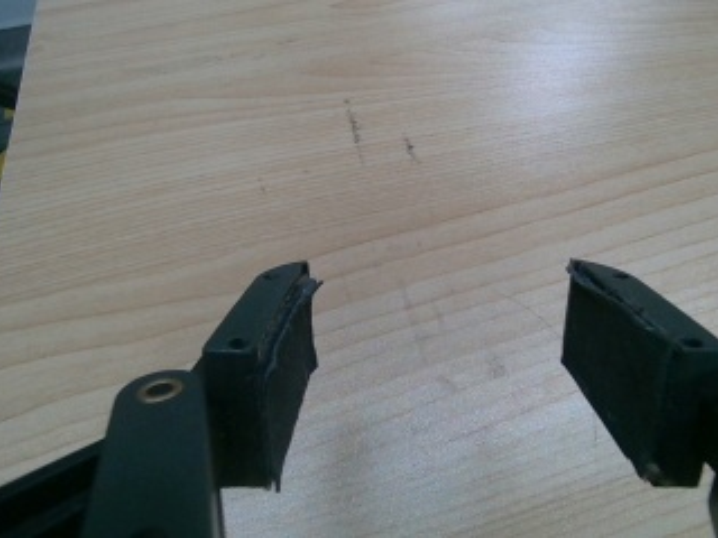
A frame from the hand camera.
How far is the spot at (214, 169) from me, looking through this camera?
I'd say 0.206 m.
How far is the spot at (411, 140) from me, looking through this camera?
I'd say 0.208 m.
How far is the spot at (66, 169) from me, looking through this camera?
I'd say 0.212 m.
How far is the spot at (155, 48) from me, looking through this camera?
I'd say 0.255 m.
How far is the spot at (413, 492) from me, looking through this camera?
I'd say 0.135 m.
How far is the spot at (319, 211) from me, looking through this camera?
I'd say 0.190 m.
